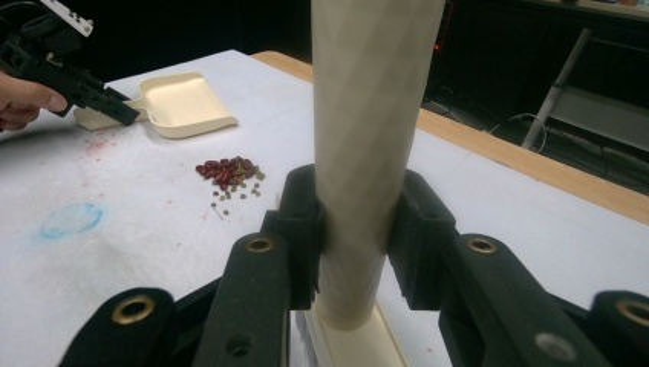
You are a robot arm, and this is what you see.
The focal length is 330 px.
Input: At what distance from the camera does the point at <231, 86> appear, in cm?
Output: 54.0 cm.
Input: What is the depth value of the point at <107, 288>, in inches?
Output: 10.0 in.
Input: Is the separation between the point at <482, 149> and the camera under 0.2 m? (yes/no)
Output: No.
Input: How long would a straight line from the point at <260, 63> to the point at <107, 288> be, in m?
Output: 0.480 m.
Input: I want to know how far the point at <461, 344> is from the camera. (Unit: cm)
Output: 6.9 cm.
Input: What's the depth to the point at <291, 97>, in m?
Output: 0.519 m.
